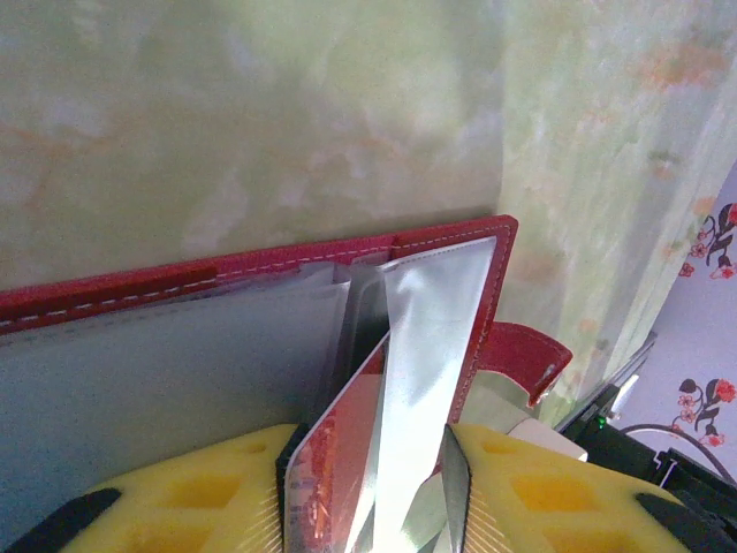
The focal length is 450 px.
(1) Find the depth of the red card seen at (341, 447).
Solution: It's roughly 93 mm from the lens.
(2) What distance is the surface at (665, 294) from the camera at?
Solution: I'd say 537 mm.
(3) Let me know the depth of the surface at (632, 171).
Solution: Roughly 231 mm from the viewpoint.
